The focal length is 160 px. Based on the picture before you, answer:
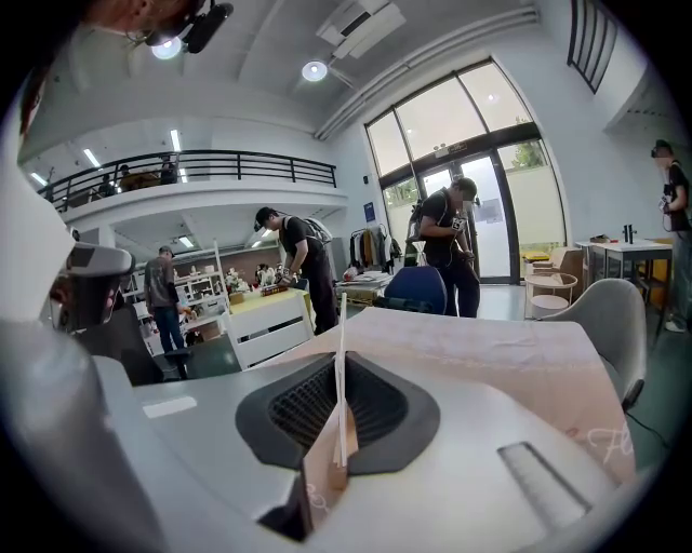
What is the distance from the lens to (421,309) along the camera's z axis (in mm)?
846

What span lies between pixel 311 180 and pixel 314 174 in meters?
0.210

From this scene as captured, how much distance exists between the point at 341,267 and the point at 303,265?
9.699 feet

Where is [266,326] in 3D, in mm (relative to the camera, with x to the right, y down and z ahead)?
(-342, 231, 644)

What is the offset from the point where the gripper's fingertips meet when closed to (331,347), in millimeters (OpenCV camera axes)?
(-34, 158, 332)

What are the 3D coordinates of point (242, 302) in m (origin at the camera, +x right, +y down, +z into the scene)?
(-0.986, 0.286, 1.397)

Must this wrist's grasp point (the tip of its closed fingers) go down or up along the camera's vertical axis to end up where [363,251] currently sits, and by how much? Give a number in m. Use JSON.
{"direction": "up", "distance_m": 0.550}

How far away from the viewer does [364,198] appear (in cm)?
385.6

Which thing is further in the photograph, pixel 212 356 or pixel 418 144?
pixel 418 144

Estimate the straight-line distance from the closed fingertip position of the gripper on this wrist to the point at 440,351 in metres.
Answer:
0.332

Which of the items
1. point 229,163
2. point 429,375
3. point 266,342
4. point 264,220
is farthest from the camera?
point 229,163

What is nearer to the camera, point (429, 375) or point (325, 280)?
point (429, 375)

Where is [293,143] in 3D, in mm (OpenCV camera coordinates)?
(-1394, -3469, 3560)

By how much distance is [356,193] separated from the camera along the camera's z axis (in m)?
4.015

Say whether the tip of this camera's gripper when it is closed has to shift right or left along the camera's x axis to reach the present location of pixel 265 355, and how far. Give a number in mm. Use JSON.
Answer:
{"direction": "left", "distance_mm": 346}

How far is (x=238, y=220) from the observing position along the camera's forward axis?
3.902 meters

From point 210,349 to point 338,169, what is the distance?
522.4 centimetres

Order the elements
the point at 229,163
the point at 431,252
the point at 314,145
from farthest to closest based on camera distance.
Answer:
the point at 314,145, the point at 229,163, the point at 431,252

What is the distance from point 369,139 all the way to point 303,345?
492.6 centimetres

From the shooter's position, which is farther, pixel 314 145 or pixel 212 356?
pixel 314 145

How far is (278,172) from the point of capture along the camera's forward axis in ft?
10.822

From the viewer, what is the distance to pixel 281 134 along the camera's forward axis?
3.352m

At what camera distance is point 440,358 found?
0.300 meters

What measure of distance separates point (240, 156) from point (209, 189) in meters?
1.220

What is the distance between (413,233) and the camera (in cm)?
137.6

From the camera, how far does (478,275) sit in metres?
2.673

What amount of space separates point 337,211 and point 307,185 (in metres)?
1.335
